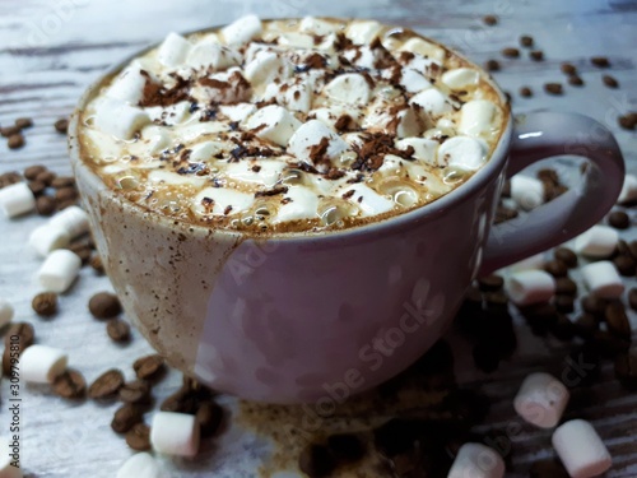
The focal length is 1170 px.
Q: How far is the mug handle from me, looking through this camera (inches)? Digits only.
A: 12.4
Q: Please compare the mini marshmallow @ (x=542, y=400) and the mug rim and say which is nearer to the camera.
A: mug rim
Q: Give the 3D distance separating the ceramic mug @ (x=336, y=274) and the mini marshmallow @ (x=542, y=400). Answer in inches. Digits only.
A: 3.3
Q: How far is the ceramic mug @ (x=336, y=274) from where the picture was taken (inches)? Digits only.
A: 10.3
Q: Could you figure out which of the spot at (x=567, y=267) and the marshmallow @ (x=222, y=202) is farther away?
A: spot at (x=567, y=267)
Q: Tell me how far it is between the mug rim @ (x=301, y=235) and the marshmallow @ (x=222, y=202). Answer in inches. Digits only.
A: 1.0
